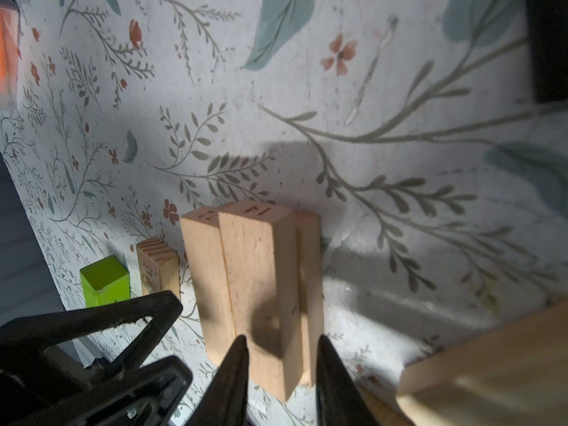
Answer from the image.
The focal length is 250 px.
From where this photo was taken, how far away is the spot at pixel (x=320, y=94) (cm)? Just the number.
8.4
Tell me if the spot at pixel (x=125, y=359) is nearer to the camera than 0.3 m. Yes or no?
Yes.
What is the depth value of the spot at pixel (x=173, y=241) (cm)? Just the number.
17.1
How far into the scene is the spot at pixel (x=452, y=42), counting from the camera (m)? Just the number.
0.061
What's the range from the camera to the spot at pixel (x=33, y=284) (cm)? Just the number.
50.6
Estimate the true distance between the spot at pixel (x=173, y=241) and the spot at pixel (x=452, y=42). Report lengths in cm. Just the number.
17.2
